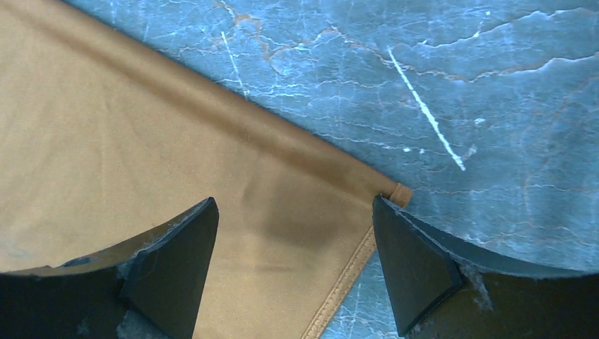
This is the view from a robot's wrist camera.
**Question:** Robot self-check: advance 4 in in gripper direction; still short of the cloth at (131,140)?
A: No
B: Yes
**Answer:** A: No

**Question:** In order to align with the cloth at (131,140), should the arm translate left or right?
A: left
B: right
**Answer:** A: left

